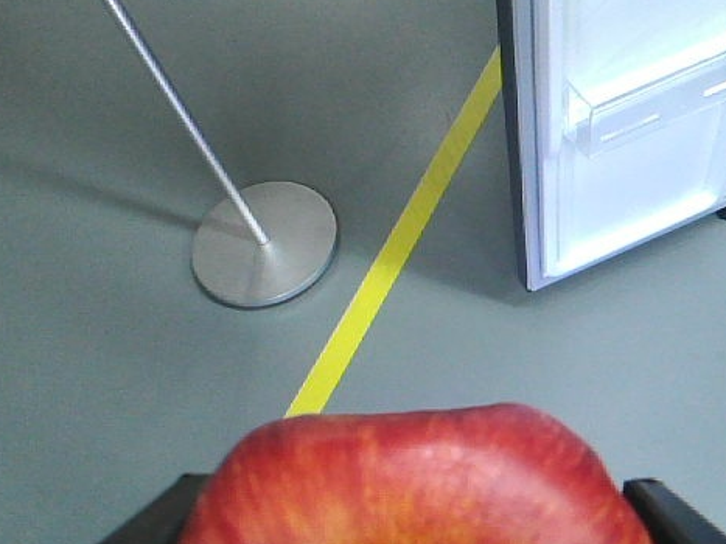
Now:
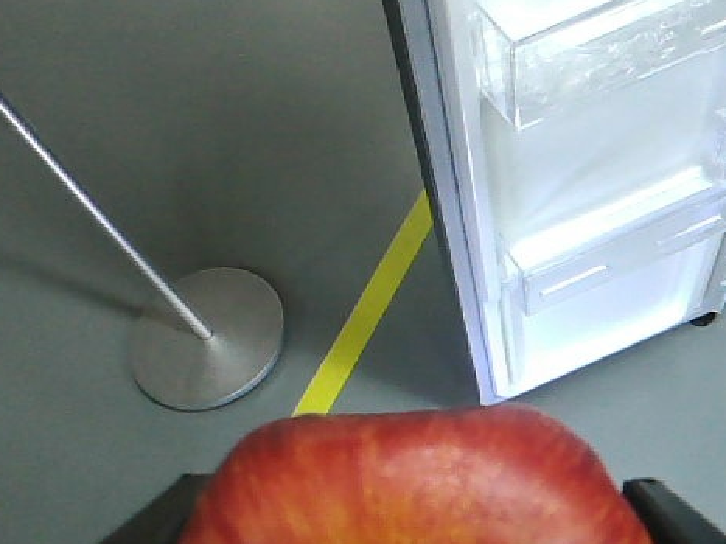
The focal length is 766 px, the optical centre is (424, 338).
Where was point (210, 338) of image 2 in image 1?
[267, 243]
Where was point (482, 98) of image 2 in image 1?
out of view
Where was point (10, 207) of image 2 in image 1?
[66, 137]
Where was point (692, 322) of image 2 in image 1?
[721, 213]
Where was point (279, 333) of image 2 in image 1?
[331, 239]
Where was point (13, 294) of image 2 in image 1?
[74, 213]
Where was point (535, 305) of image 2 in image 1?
[595, 151]
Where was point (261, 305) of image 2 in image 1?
[314, 213]
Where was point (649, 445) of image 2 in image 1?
[684, 323]
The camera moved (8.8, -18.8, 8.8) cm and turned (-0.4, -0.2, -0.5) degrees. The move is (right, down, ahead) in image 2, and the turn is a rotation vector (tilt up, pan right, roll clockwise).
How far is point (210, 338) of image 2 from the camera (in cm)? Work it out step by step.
In image 1: (267, 243)
Lens distortion: small
Corrected for the turn = (267, 243) rotated by (0.4, 0.2, 0.5) degrees = (271, 236)
Parallax in y = 236 - 338 = -102 px
Pixels from centre = 236 - 338 = -102 px
Depth = (focal length * move down - pixels from centre * move ahead) / parallax = (766 * (-18.8) - (-102) * 8.8) / (-102) = (-14400.8 - (-897.6)) / (-102) = -13503.2 / (-102) = 132.4 cm
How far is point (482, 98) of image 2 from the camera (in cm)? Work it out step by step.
In image 1: out of view, so can't triangulate
Depth: about 61.3 cm
